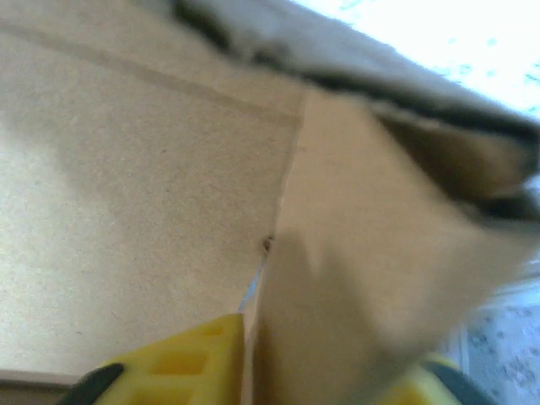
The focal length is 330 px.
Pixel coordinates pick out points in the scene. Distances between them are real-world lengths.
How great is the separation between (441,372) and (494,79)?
1.165 ft

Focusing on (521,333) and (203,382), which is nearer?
(203,382)

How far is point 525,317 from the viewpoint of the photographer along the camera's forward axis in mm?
526

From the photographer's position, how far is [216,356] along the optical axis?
6.7 centimetres

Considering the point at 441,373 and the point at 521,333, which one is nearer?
the point at 441,373

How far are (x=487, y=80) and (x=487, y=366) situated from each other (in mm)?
469

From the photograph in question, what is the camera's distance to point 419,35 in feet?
1.012

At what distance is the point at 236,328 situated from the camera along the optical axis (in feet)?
0.271

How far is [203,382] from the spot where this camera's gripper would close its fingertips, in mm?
38

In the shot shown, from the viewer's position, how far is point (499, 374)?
518 millimetres

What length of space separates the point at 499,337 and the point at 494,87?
0.435 m

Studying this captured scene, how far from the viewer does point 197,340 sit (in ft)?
0.242

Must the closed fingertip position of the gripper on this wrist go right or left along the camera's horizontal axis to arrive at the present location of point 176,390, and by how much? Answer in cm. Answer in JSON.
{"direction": "left", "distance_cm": 1.8}

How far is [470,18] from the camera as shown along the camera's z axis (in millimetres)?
286

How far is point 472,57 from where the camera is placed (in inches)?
12.19

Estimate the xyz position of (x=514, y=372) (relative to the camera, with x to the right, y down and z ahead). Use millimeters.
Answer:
(374, 261, 502)

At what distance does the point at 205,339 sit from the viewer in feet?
0.244

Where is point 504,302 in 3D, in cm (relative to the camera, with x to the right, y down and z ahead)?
(40.5, 17.2, 56.4)

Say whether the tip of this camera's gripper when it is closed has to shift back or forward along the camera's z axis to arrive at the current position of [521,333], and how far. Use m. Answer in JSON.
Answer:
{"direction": "forward", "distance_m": 0.424}

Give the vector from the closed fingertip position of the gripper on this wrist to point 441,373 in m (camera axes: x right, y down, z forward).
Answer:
(0.030, -0.004, -0.034)

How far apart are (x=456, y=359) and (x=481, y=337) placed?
0.071 meters

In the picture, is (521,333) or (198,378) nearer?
(198,378)

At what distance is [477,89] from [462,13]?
3.18 inches

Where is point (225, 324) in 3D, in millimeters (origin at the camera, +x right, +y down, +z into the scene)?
(-11, 30, 82)

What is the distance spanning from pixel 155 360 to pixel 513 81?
389mm
